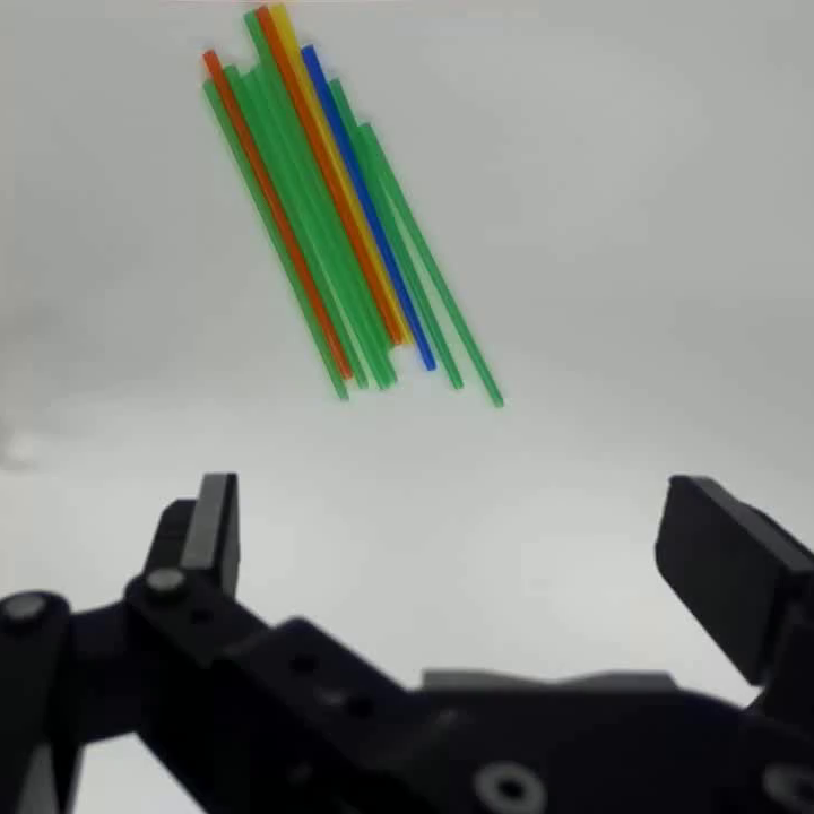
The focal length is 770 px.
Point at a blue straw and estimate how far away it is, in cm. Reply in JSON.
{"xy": [306, 52], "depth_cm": 48.3}
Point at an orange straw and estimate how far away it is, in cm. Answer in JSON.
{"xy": [210, 58], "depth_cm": 47.9}
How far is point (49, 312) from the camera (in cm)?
54.7
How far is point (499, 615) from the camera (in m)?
0.737
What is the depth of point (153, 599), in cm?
10.9
